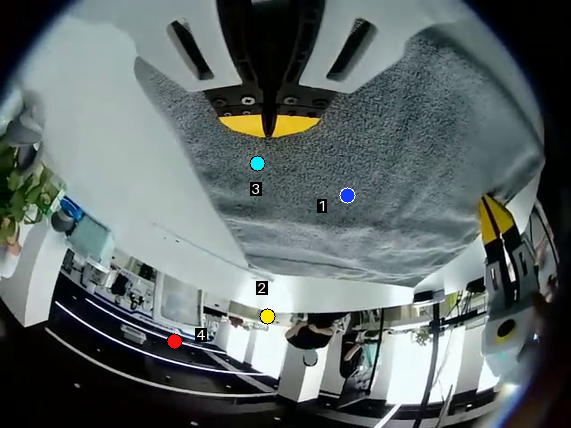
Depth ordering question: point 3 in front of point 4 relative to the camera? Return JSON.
{"estimate": true}
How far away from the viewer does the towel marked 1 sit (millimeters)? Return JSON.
{"estimate_mm": 147}
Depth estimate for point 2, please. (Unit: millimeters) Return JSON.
{"estimate_mm": 2974}
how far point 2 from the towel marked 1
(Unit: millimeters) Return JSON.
{"estimate_mm": 3305}
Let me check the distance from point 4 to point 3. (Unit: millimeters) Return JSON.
{"estimate_mm": 7093}
